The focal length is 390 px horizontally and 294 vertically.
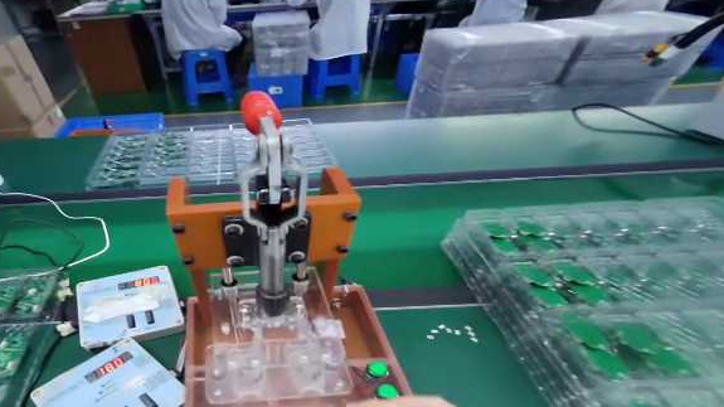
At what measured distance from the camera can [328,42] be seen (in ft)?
10.745

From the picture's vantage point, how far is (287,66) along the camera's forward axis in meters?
3.145

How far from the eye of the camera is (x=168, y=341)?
1.299ft

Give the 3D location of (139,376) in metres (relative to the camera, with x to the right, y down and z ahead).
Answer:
(-0.213, 0.226, 0.321)

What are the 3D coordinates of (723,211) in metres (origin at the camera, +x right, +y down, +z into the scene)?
(0.459, 0.027, 0.694)

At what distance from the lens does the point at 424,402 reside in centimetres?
28.7

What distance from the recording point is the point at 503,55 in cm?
207.8

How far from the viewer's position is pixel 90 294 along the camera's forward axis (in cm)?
39.7

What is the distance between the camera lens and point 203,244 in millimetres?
253

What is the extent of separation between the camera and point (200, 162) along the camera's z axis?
80.0 cm

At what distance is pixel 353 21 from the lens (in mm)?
3159
